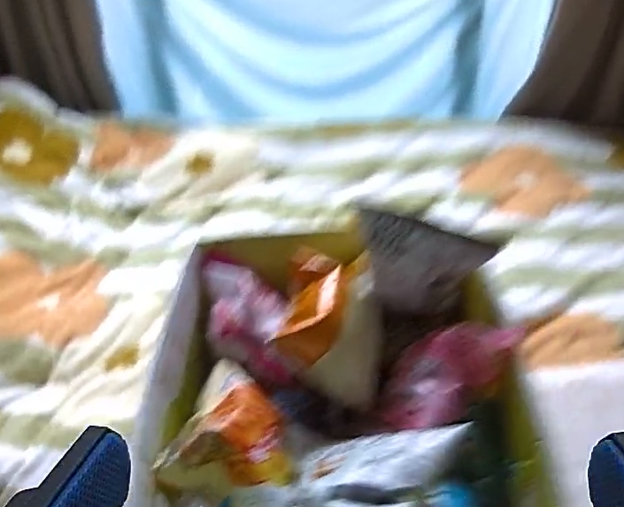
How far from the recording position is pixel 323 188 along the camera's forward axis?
44.53 inches

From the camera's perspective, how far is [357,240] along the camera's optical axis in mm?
483

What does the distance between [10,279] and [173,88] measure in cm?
89.8

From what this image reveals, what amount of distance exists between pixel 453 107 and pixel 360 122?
447 mm

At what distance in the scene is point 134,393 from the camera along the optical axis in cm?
70.6

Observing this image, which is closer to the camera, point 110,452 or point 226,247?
point 110,452

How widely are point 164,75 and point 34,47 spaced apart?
0.412 metres

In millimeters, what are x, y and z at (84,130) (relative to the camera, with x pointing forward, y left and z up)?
(1246, 565, 306)

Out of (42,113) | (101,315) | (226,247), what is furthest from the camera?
(42,113)

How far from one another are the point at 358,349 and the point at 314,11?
4.188 feet

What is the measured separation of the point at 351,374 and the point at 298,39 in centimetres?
129.3

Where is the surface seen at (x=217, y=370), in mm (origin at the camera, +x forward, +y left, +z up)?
(394, 71, -86)

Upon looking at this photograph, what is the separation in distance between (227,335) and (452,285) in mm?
185

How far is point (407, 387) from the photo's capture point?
0.374m

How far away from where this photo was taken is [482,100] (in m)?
1.564

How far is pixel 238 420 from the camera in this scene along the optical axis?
0.334 metres

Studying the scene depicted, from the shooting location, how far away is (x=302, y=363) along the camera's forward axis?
374 mm

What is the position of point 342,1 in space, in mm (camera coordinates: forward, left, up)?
(1407, -73, 704)

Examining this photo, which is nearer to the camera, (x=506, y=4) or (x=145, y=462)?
(x=145, y=462)

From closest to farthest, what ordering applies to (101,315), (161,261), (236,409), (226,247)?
(236,409)
(226,247)
(101,315)
(161,261)

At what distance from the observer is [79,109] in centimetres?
144.5

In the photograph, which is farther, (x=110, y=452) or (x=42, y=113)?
(x=42, y=113)

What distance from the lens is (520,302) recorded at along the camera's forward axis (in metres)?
0.804
